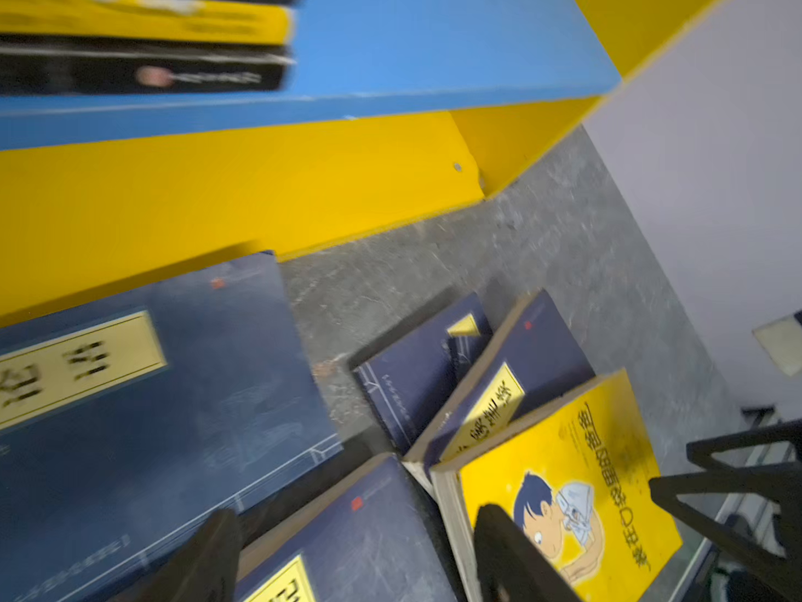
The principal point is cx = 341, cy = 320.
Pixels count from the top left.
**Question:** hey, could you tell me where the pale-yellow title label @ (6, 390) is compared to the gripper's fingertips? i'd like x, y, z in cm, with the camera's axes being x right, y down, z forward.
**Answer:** [-16.0, -2.0, 7.6]

